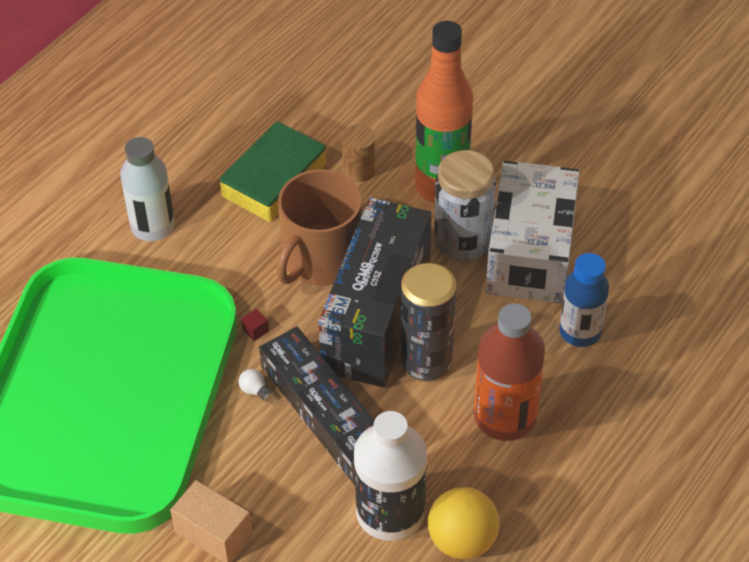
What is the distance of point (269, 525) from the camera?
1.578m

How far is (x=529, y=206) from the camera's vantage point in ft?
5.687

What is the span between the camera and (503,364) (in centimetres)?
154.4

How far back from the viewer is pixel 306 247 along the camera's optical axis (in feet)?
5.620

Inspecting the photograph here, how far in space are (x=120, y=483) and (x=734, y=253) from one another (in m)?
0.699

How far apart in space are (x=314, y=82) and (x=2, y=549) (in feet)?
2.249

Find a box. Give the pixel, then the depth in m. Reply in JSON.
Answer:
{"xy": [373, 291], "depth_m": 1.640}

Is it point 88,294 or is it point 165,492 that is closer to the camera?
point 165,492

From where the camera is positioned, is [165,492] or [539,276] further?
[539,276]

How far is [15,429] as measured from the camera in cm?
164.4

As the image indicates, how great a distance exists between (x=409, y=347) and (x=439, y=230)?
168mm

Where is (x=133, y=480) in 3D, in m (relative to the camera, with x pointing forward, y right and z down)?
(1.607, -0.235, 0.194)

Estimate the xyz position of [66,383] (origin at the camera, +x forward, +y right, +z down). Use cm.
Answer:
(167.9, -31.4, 10.4)

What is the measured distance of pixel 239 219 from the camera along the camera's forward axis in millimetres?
1819

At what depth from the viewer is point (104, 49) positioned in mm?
1989

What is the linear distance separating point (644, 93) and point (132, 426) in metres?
0.728

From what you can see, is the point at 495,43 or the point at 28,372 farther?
the point at 495,43

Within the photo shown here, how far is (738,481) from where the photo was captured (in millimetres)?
1603
